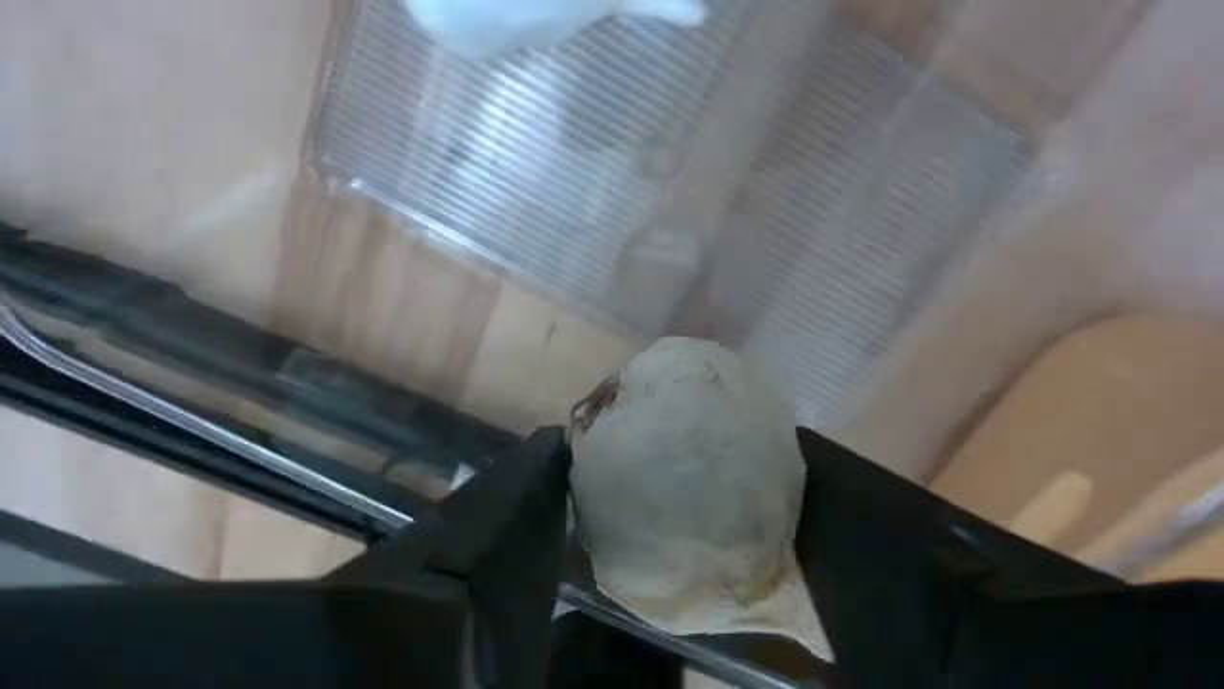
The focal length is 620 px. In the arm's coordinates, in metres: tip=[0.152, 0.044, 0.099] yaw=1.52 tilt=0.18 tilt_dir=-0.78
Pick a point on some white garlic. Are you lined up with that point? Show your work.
White garlic: pixel (687, 487)
Where the gripper would land: (689, 253)
Gap right in the image: about 0.001 m
Gap up in the image: about 0.010 m, ignoring height (the point only appears below the landing spot because of the viewpoint)
Image right, in the arm's axes = (cos(yaw), sin(yaw)) = (cos(1.52), sin(1.52)) = (0.051, 0.999)
Image up, in the arm's axes = (-sin(yaw), cos(yaw)) = (-0.999, 0.051)
Move = gap right * image right + gap up * image up = 0.001 * (0.051, 0.999) + 0.010 * (-0.999, 0.051) = (-0.010, 0.002) m
Target = tip + move = (0.152, 0.044) + (-0.010, 0.002) = (0.142, 0.046) m
Distance to move = sqrt((-0.010)^2 + 0.002^2) = 0.010 m
Lined up (within 0.02 m)? 0.010 < 0.02, so yes
